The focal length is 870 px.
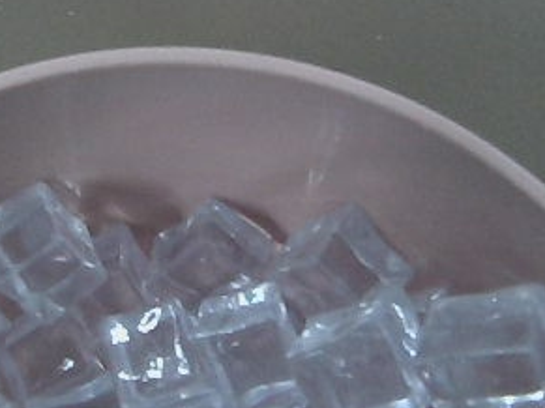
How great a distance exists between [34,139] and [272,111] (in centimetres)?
5.1

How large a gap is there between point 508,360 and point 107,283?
0.288 feet

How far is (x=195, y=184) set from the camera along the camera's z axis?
0.208m

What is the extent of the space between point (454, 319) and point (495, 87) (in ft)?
0.323

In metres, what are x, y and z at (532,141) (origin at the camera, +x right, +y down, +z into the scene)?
(0.076, -0.019, 0.264)

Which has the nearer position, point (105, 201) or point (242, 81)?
point (242, 81)

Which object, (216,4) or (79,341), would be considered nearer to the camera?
(79,341)

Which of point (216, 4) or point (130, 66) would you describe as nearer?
point (130, 66)

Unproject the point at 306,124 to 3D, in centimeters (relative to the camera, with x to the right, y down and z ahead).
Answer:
(0.7, -1.7, 18.4)

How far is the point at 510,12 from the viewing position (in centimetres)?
26.9

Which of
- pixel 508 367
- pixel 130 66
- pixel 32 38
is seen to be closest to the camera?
pixel 130 66

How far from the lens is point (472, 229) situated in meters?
0.186

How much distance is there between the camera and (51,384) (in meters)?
0.193

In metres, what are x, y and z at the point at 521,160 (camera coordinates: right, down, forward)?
(0.072, -0.013, 0.263)

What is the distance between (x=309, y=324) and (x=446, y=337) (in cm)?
2.9

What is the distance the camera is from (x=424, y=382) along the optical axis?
19.1cm

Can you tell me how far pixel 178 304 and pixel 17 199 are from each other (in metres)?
0.044

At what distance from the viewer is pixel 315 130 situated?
0.184 metres

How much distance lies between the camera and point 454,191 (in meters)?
0.180

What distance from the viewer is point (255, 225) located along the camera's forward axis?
0.213 metres

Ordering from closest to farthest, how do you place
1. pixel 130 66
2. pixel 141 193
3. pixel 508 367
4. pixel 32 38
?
1. pixel 130 66
2. pixel 508 367
3. pixel 141 193
4. pixel 32 38

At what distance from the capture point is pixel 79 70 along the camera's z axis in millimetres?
163

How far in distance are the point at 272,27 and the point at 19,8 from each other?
0.078m
